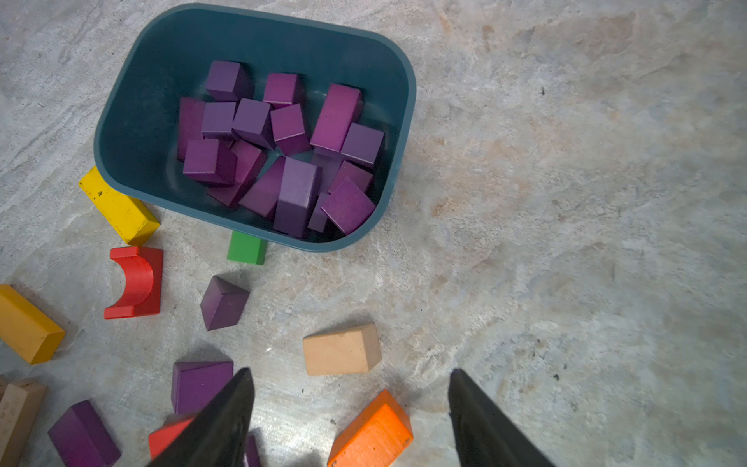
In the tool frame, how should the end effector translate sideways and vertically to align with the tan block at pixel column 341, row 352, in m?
Move the gripper 0.014 metres left and 0.084 metres down.
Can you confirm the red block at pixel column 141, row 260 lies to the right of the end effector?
no
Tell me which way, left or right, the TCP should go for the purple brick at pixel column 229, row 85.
Left, judging by the image.
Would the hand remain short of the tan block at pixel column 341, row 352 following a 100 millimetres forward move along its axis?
no
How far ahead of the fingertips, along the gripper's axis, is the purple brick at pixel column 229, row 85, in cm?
20.6 centimetres or so.
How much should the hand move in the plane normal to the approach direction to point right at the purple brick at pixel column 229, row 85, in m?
Go 0.117 metres left and 0.094 metres up.
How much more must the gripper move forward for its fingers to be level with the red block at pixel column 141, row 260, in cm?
13.7 centimetres ahead.
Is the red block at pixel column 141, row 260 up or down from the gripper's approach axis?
In the gripper's own frame, the vertical direction toward the red block at pixel column 141, row 260 is down.
